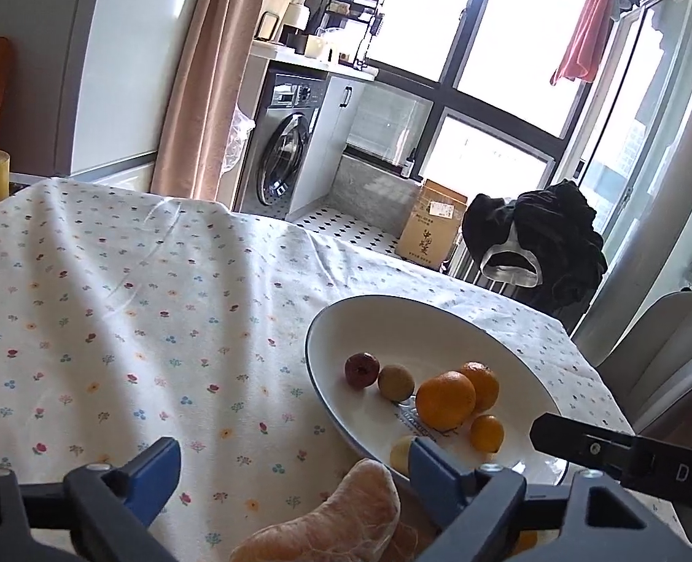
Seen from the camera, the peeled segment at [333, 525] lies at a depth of 18.9 centimetres.
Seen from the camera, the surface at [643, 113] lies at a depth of 176.4 centimetres.
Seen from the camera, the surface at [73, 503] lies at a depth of 7.1 centimetres.
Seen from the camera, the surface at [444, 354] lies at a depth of 38.0 centimetres.
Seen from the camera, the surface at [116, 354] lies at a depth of 25.2 centimetres.
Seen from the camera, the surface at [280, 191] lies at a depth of 211.5 centimetres.
